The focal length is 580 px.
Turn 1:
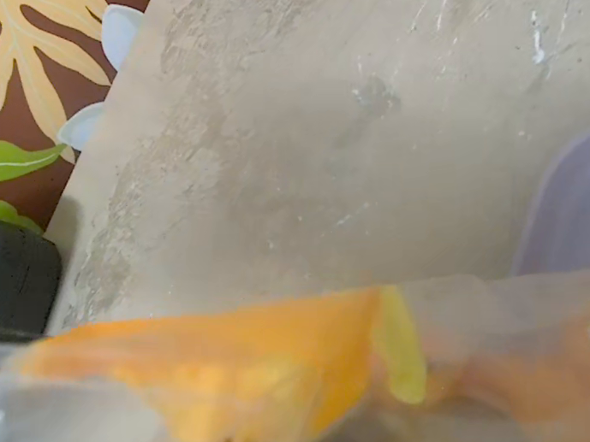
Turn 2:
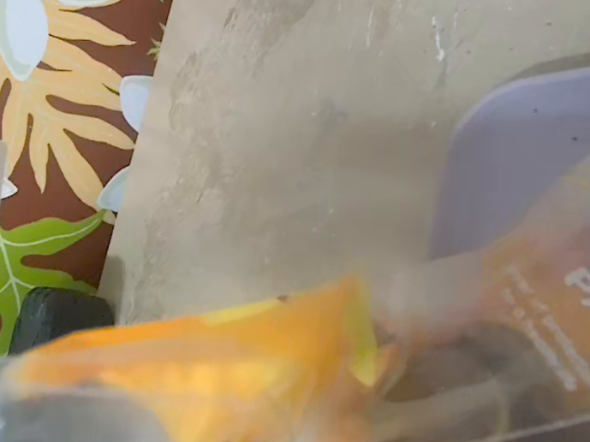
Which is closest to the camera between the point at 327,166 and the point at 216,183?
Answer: the point at 327,166
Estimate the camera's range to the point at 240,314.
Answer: 102 mm
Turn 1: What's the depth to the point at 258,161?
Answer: 357 mm
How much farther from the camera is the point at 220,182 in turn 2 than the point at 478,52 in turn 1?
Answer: 170 mm
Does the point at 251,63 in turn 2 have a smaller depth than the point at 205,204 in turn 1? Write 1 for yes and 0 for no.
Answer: 0
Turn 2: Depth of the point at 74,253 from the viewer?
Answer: 666 mm
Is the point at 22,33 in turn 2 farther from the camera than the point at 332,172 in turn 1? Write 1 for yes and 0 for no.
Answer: 1
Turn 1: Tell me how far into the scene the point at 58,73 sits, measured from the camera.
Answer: 586 mm
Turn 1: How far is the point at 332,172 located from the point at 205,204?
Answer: 107 mm
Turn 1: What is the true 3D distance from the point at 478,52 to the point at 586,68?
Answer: 50 mm
